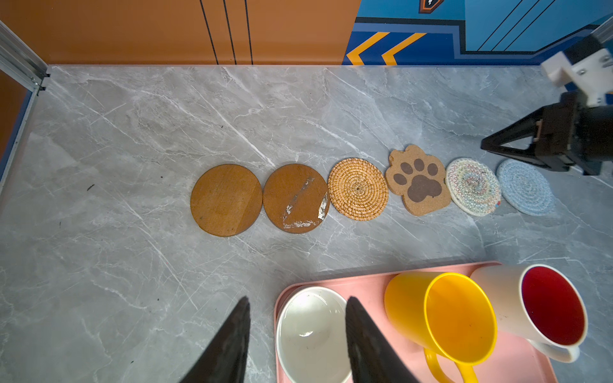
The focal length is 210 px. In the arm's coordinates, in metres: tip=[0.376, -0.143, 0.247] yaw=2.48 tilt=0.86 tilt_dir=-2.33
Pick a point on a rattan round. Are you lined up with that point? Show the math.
Rattan round: pixel (358, 189)
Spot straight below the gripper: (278, 292)
Offset right in the image ≈ 0.131 m
Offset up in the image ≈ 0.149 m
Image right, in the arm's axes = (cos(yaw), sin(yaw)) = (cos(2.48), sin(2.48)) = (-0.789, 0.614)
Image up, in the arm's axes = (-sin(yaw), cos(yaw)) = (-0.614, -0.789)
Move = offset right × image right + offset up × image up = 0.131 × (-0.789, 0.614) + 0.149 × (-0.614, -0.789) = (-0.195, -0.037) m
New position = tip + move = (0.376, -0.143) + (-0.195, -0.037) = (0.181, -0.180) m
Distance to move = √((-0.195)² + (-0.037)²) = 0.198 m
Lined up (within 0.02 m)? 0.198 ≥ 0.02, so no
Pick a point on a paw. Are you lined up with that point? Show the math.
Paw: pixel (417, 180)
Spot straight below the gripper: (278, 292)
Offset right in the image ≈ 0.242 m
Offset up in the image ≈ 0.167 m
Image right, in the arm's axes = (cos(yaw), sin(yaw)) = (cos(2.48), sin(2.48)) = (-0.789, 0.614)
Image up, in the arm's axes = (-sin(yaw), cos(yaw)) = (-0.614, -0.789)
Move = offset right × image right + offset up × image up = 0.242 × (-0.789, 0.614) + 0.167 × (-0.614, -0.789) = (-0.293, 0.017) m
New position = tip + move = (0.376, -0.143) + (-0.293, 0.017) = (0.083, -0.126) m
Distance to move = √((-0.293)² + 0.017²) = 0.293 m
Lined up (within 0.02 m)? 0.293 ≥ 0.02, so no
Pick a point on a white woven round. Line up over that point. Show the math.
White woven round: pixel (472, 186)
Spot straight below the gripper: (278, 292)
Offset right in the image ≈ 0.349 m
Offset up in the image ≈ 0.161 m
Image right, in the arm's axes = (cos(yaw), sin(yaw)) = (cos(2.48), sin(2.48)) = (-0.789, 0.614)
Image up, in the arm's axes = (-sin(yaw), cos(yaw)) = (-0.614, -0.789)
Move = offset right × image right + offset up × image up = 0.349 × (-0.789, 0.614) + 0.161 × (-0.614, -0.789) = (-0.374, 0.087) m
New position = tip + move = (0.376, -0.143) + (-0.374, 0.087) = (0.002, -0.056) m
Distance to move = √((-0.374)² + 0.087²) = 0.384 m
Lined up already (within 0.02 m)? 0.384 ≥ 0.02, so no
